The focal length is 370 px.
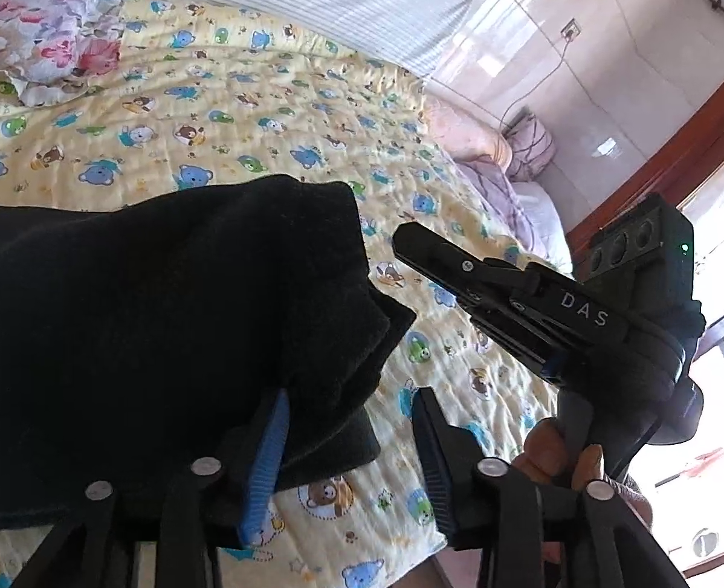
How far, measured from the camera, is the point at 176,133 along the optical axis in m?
0.284

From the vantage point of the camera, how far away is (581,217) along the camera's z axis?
5.231 ft

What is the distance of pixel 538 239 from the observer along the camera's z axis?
1144 millimetres

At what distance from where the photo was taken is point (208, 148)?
0.297 metres

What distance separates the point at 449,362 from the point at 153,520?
0.262 m

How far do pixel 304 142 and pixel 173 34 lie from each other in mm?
271

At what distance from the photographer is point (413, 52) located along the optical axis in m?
0.681

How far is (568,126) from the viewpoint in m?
1.462

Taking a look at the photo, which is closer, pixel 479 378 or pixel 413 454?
pixel 413 454

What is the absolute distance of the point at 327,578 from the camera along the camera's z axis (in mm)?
153

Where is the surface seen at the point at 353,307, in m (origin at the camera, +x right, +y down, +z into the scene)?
(-0.003, 0.005, 0.140)

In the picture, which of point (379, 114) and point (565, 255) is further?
point (565, 255)

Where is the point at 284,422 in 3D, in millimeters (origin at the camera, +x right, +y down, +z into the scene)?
(-23, 39, 107)

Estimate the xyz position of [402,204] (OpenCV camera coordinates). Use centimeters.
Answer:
(4.5, -9.9, 40.5)

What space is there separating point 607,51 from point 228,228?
179.7 cm

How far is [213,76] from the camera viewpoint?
0.366 meters

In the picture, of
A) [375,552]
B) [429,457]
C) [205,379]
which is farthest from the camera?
[375,552]

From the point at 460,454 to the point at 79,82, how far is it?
1.441ft

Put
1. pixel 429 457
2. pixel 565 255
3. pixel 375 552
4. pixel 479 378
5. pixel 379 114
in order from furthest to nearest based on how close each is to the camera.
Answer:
pixel 565 255, pixel 379 114, pixel 479 378, pixel 375 552, pixel 429 457

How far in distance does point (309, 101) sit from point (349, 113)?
0.064 meters

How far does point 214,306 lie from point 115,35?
0.437 meters

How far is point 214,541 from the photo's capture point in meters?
0.058

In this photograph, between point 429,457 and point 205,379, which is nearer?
point 429,457
